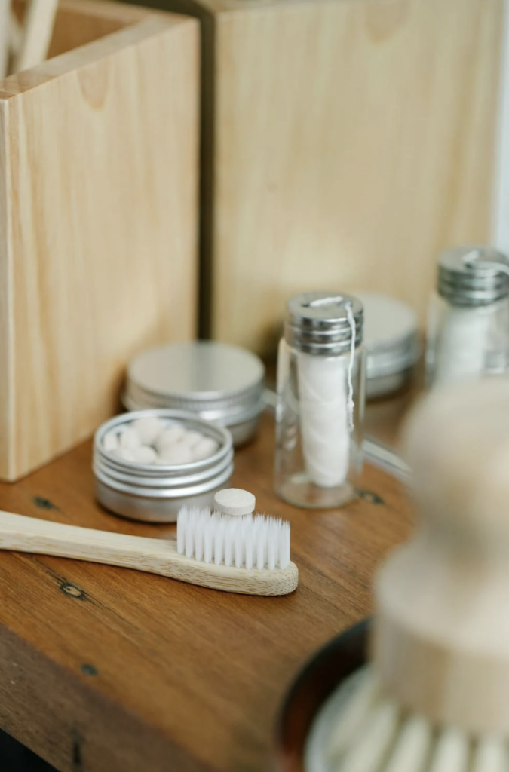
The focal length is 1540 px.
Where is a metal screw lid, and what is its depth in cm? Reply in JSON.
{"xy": [323, 323], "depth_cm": 41.7}
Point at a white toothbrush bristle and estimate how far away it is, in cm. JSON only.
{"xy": [233, 539], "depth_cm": 39.0}
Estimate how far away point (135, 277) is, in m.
0.471
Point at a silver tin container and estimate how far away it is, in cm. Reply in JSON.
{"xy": [200, 384], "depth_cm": 46.3}
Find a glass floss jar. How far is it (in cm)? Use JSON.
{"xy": [320, 399], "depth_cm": 42.9}
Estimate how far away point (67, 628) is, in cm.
37.9
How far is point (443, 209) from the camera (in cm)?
54.3
